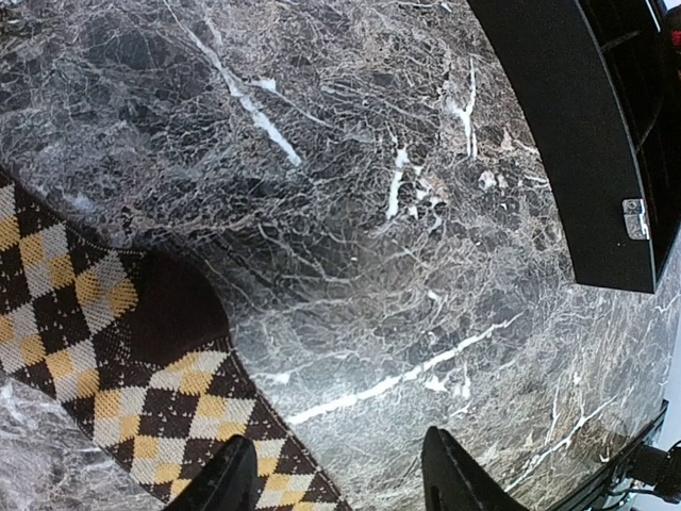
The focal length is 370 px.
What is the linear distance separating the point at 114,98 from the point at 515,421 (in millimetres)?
333

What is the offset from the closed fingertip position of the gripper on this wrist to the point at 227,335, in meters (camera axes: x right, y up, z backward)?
(-0.046, 0.021, -0.054)

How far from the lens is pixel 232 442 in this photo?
0.273 ft

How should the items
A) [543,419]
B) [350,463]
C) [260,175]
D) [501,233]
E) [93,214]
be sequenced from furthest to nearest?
[543,419] → [501,233] → [350,463] → [260,175] → [93,214]

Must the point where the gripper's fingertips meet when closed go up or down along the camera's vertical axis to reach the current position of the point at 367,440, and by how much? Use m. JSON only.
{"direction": "down", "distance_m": 0.050}

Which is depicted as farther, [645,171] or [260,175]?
[645,171]

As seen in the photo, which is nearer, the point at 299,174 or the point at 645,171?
the point at 299,174

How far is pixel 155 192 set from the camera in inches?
5.57

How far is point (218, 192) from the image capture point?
0.152 m

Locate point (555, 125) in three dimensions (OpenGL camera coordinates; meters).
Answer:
(0.156, 0.092, -0.210)

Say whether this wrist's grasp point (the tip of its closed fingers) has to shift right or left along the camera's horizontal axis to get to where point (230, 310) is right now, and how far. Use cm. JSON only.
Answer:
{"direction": "left", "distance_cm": 4.7}

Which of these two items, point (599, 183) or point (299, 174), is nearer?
point (299, 174)

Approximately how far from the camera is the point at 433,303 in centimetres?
20.1

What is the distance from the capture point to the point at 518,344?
23.7 cm

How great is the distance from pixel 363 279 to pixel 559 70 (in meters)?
0.186

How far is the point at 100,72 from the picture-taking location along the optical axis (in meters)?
0.126

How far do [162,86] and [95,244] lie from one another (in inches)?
2.93

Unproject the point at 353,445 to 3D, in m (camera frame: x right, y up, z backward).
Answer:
(0.013, -0.106, -0.187)

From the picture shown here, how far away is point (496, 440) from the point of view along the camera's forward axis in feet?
0.779

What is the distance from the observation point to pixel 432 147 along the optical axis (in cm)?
19.5

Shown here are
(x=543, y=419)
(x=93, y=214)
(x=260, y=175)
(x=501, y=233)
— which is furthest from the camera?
(x=543, y=419)

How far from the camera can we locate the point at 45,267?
0.120m

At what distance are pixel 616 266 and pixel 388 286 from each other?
0.190m

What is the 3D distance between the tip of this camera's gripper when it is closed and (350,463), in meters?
0.115

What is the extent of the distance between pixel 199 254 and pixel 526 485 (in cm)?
34.7

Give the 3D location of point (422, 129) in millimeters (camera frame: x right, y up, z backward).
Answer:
(51, 71, -192)

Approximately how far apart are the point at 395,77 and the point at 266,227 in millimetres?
110
